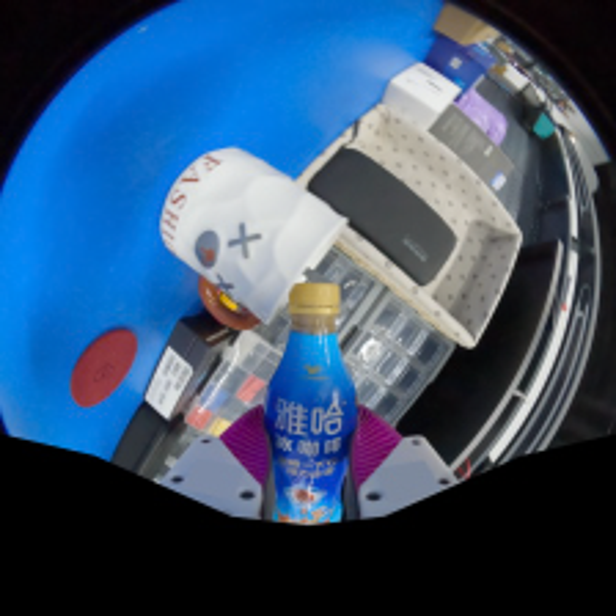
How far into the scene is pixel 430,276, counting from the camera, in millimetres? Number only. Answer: 291
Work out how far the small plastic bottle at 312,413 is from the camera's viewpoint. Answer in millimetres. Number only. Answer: 102
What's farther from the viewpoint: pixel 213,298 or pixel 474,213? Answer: pixel 474,213
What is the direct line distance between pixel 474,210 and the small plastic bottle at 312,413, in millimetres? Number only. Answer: 464
